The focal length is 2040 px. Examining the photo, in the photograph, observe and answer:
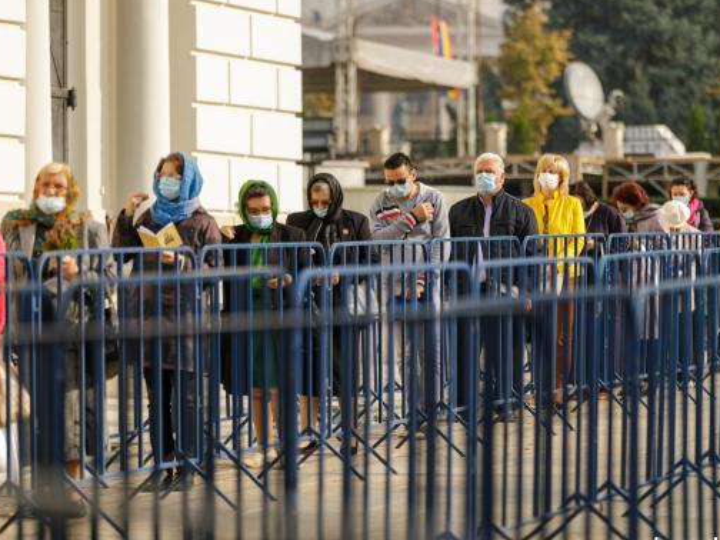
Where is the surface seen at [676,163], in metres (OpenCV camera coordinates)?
(7.68, -2.58, 49.55)

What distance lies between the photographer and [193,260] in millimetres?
9951

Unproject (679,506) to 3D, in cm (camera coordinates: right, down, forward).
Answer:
(133, 99, 850)

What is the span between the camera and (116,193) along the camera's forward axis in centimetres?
1595

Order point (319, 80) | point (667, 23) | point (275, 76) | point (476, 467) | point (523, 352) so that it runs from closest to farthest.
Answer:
point (476, 467) < point (523, 352) < point (275, 76) < point (319, 80) < point (667, 23)

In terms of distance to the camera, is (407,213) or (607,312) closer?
(607,312)

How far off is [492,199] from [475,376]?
7.32 metres

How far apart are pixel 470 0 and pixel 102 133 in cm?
4885

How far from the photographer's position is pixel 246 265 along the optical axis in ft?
35.0

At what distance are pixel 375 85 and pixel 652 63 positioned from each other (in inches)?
1199

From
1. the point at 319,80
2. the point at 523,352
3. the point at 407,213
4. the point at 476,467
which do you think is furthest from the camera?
the point at 319,80

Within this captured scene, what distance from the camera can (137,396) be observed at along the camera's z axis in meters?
8.62

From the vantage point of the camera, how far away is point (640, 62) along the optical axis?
75568mm

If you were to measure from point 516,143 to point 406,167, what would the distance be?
59.3 metres

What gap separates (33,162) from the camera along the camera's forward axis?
14.5 m

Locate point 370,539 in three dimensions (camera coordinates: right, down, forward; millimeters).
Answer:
(24, 598, 4534)

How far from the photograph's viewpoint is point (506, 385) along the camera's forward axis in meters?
6.49

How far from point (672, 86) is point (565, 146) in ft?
16.7

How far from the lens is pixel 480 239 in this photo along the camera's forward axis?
12636 mm

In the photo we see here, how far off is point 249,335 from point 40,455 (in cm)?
362

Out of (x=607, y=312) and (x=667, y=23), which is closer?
(x=607, y=312)

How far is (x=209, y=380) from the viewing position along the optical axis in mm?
5878

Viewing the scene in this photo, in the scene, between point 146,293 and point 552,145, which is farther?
point 552,145
